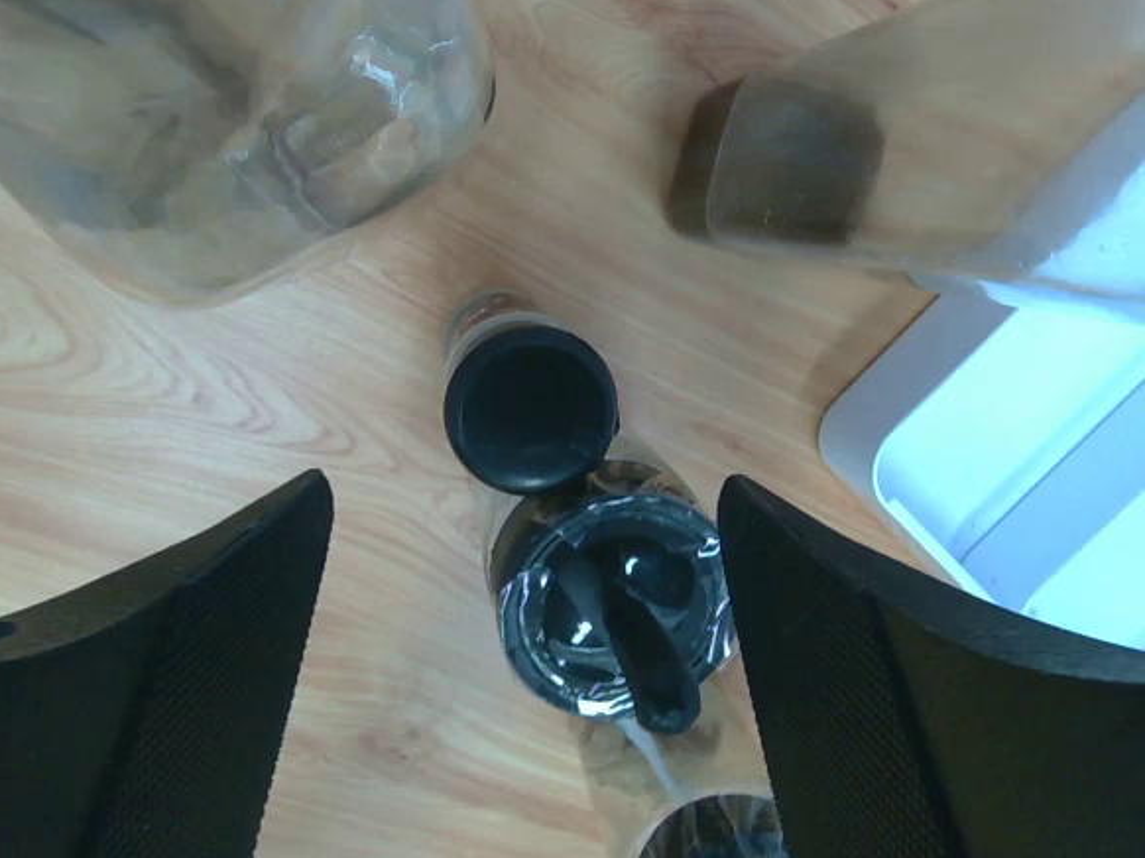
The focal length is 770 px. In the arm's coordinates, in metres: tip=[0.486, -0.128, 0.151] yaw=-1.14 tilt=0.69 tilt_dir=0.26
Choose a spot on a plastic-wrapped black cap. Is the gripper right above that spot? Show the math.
Plastic-wrapped black cap: pixel (530, 396)
Going straight down, the gripper lands at: (505, 455)
Gap right in the picture ≈ 0.005 m
Gap up in the picture ≈ 0.014 m
Picture right, in the arm's axes = (cos(yaw), sin(yaw)) = (cos(-1.14), sin(-1.14)) = (0.418, -0.909)
Picture up, in the arm's axes = (-sin(yaw), cos(yaw)) = (0.909, 0.418)
Move = gap right * picture right + gap up * picture up = 0.005 * (0.418, -0.909) + 0.014 * (0.909, 0.418) = (0.015, 0.001) m
Goal = tip + move = (0.486, -0.128) + (0.015, 0.001) = (0.501, -0.127) m
Length of the move = sqrt(0.015^2 + 0.001^2) = 0.015 m
Lined up (within 0.02 m)? 0.015 < 0.02, so yes
